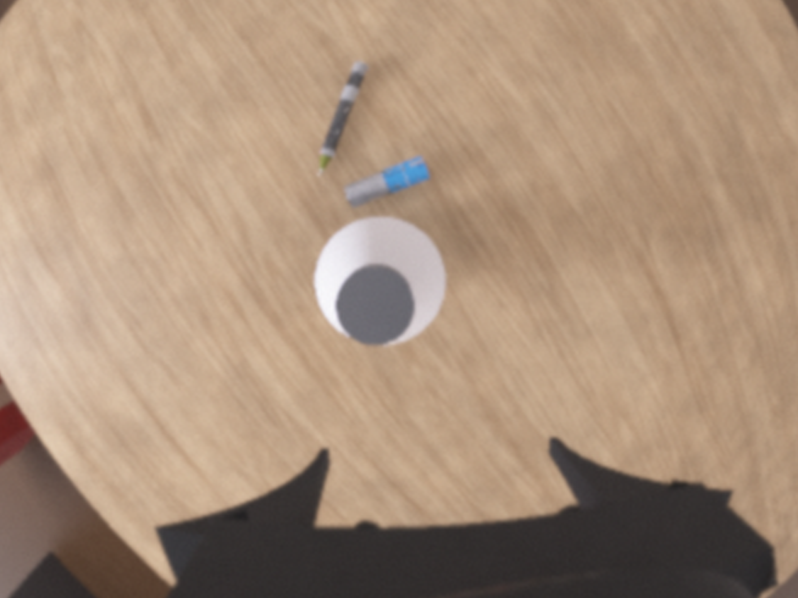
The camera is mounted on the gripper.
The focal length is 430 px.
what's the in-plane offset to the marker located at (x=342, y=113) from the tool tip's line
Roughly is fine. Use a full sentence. In the wrist camera view, aligning the jaws with the marker located at (x=342, y=113) takes a move of 0.06 meters left and 0.17 meters up.
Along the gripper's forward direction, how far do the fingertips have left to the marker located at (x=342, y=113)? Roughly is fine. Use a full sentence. Projected onto the approach axis, the distance from the fingertips to the marker located at (x=342, y=113) comes to 0.25 meters.
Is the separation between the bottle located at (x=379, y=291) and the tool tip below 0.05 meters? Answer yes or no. no
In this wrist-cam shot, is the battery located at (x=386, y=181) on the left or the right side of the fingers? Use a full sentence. For alignment with the battery located at (x=386, y=181), the direction of travel is left.
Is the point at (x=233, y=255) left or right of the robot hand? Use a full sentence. To line up with the point at (x=233, y=255), the gripper must shift left.
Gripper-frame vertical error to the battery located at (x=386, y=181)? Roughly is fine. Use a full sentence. To line the gripper up with the battery located at (x=386, y=181) in its own frame, it must move 0.11 meters up.
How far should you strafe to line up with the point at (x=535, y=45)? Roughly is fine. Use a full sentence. The off-center distance of the point at (x=535, y=45) from the gripper centerline is 0.12 meters right.
